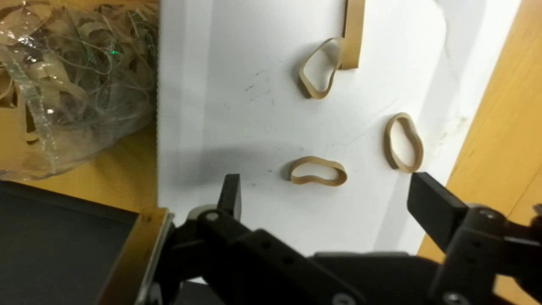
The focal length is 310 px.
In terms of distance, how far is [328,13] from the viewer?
245mm

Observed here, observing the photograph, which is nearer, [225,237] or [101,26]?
[225,237]

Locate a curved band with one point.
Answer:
(315, 159)

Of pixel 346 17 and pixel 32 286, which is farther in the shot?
pixel 32 286

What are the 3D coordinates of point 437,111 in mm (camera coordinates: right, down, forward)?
(143, -35, 267)

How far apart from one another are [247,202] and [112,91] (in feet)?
0.517

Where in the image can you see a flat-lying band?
(354, 37)

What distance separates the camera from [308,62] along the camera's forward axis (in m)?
0.260

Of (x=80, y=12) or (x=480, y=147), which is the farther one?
(x=480, y=147)

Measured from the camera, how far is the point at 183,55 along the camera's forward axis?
0.262 meters

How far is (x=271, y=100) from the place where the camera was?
0.898 feet

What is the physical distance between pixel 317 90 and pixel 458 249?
0.199m

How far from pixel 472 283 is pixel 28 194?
64.2 cm

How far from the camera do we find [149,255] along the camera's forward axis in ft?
0.306

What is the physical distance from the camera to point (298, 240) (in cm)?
32.5

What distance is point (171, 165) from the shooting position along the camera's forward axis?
30.2 cm

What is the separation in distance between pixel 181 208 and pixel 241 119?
0.380ft

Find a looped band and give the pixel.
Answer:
[313,92]

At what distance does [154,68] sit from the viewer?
301 mm

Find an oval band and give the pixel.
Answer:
[418,151]

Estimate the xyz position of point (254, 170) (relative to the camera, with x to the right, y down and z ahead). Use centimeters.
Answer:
(-1.5, 1.7, 30.0)
